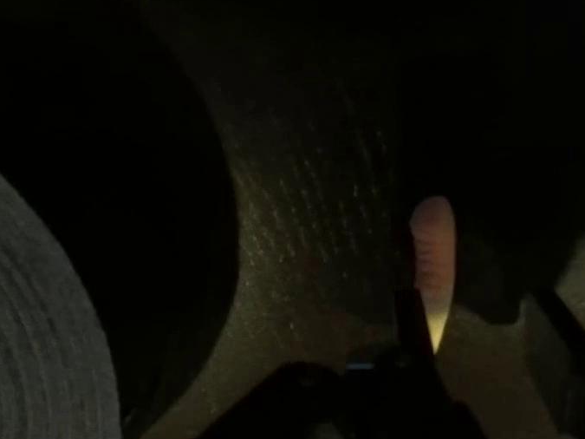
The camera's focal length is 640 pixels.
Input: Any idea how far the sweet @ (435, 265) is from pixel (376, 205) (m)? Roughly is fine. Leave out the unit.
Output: 0.02
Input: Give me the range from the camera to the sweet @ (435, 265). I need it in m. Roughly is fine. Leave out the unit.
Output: 0.17
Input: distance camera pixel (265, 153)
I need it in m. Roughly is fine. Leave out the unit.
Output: 0.17
